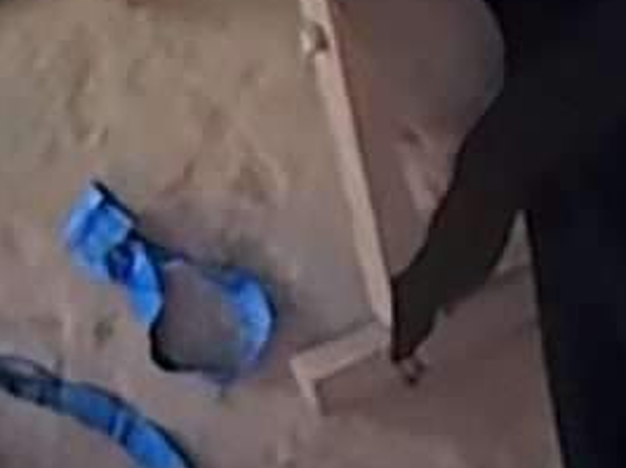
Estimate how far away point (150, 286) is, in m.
0.811
